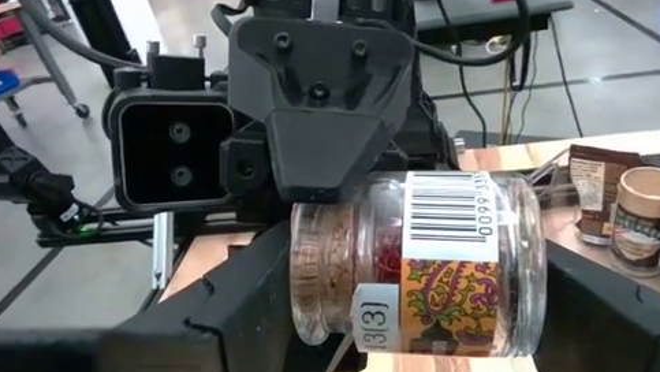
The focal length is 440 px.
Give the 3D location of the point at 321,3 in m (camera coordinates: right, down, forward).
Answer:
(-0.003, -0.061, 0.148)

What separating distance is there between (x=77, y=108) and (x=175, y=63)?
4268 mm

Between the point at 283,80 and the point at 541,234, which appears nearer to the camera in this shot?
the point at 541,234

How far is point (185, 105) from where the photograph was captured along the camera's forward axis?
178 mm

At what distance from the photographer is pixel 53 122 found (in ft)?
12.75

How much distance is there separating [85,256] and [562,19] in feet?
13.76

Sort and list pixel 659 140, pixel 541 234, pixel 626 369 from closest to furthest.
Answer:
pixel 626 369 < pixel 541 234 < pixel 659 140

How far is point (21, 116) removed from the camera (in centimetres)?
392.0

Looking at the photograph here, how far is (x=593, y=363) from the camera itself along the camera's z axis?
68mm

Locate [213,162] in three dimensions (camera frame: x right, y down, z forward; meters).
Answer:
(-0.048, -0.010, 0.189)

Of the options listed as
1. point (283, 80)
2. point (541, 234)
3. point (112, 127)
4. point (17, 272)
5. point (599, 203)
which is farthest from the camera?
point (17, 272)

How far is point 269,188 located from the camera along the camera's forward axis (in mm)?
176

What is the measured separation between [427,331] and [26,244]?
2.77 metres

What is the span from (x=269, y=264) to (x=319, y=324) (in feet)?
0.07

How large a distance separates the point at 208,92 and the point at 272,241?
0.11 m

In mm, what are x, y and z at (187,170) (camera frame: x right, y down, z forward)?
(-58, -7, 187)

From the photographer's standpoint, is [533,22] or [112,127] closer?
[112,127]

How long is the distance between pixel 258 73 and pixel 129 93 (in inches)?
2.65

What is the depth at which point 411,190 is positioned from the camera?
0.307 ft

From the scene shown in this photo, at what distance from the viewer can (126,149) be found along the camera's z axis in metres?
0.18

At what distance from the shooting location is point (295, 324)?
0.315 ft

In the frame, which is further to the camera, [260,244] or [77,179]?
[77,179]

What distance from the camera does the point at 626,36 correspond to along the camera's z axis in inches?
130.31
